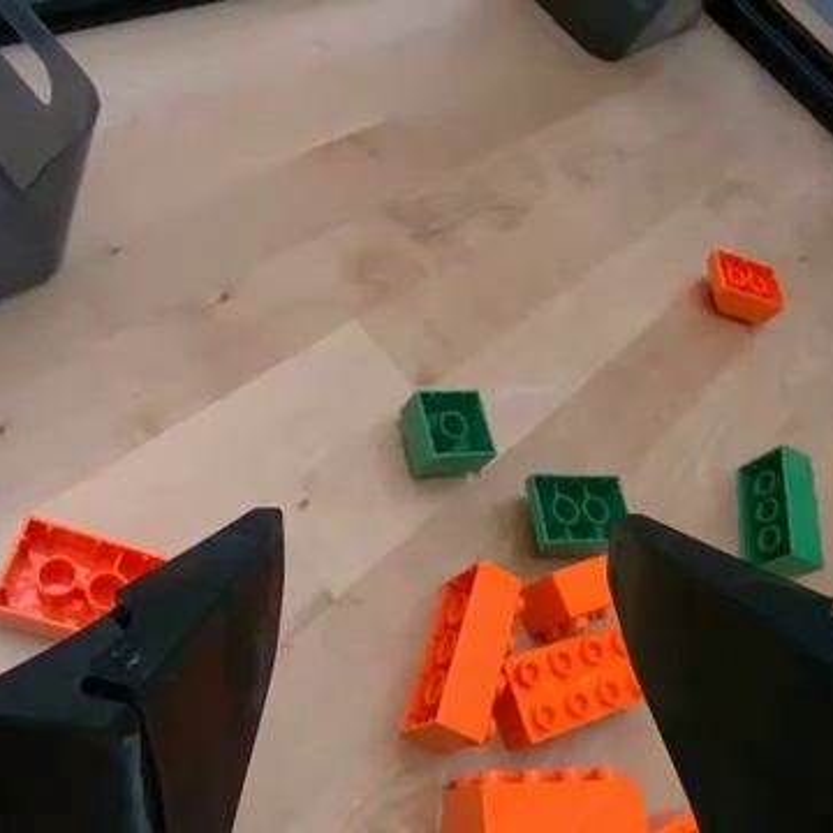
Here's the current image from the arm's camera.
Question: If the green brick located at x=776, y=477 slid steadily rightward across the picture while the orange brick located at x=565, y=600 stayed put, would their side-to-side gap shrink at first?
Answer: no

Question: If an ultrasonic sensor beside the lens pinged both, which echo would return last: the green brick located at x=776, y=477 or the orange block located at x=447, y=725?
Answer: the green brick

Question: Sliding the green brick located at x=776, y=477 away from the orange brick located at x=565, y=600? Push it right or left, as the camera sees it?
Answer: right

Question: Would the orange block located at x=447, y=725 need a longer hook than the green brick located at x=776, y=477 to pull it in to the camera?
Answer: no

